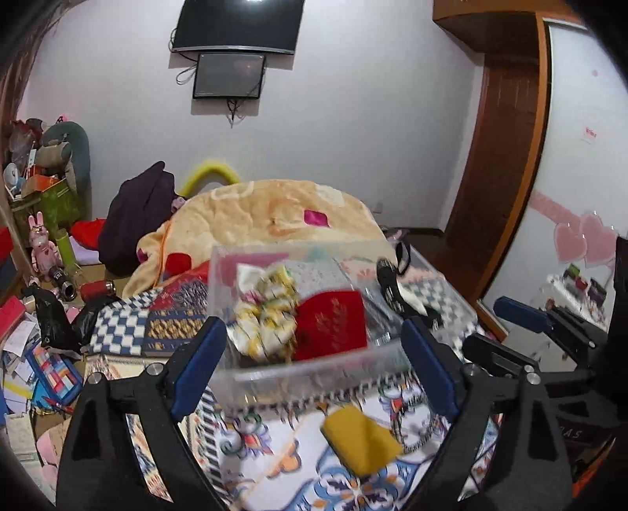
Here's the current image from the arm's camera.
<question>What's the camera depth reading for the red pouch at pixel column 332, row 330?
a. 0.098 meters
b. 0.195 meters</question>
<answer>b. 0.195 meters</answer>
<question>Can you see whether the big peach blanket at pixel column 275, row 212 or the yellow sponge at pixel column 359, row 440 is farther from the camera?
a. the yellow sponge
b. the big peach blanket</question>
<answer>b. the big peach blanket</answer>
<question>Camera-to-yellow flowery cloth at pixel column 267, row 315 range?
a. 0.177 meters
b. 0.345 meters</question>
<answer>a. 0.177 meters</answer>
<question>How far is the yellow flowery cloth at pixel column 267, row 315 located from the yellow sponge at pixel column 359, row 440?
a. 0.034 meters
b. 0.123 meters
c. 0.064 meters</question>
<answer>b. 0.123 meters</answer>
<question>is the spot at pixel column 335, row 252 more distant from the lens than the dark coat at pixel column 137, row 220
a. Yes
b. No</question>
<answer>b. No</answer>
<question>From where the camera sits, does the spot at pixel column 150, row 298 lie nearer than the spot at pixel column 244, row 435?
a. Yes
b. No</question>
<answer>b. No</answer>
